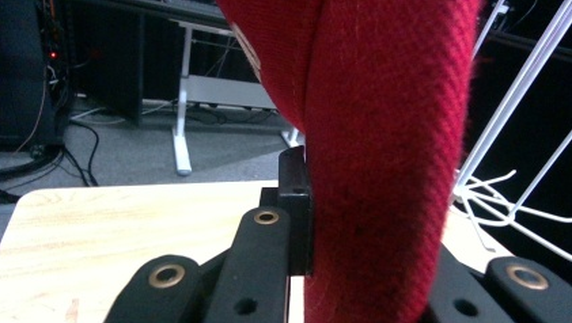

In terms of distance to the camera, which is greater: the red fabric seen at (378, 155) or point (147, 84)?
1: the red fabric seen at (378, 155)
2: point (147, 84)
2
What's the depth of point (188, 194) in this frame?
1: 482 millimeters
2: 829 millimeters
1
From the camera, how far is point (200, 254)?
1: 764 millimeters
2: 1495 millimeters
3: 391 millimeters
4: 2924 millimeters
3
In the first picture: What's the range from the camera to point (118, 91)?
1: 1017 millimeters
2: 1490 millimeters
2
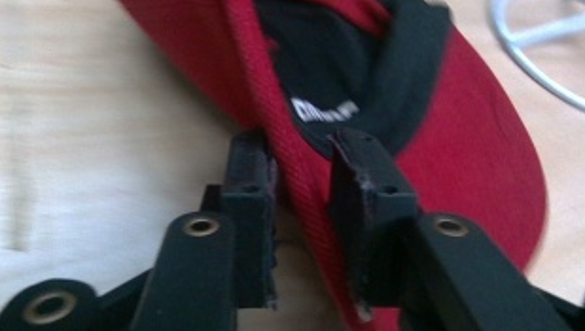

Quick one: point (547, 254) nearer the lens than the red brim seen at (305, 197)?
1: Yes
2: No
2
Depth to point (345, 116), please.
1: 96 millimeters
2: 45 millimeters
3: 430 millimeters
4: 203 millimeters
4
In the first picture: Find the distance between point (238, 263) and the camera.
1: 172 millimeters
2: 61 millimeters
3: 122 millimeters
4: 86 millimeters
2
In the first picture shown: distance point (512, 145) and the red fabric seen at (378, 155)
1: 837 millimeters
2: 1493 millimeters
2
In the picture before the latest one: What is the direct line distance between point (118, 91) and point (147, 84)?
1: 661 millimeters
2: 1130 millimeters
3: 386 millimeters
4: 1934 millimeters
3
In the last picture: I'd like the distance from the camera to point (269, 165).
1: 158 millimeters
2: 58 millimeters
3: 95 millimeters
3
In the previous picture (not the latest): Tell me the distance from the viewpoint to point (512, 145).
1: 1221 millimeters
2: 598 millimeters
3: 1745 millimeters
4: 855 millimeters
1
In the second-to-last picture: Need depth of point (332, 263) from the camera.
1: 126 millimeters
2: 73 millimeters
2
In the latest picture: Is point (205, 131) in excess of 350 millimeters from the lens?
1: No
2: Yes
1
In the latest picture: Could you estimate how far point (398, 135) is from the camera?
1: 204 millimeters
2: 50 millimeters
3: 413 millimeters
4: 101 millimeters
1
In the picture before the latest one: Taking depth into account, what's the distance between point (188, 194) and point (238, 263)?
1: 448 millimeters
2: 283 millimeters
1
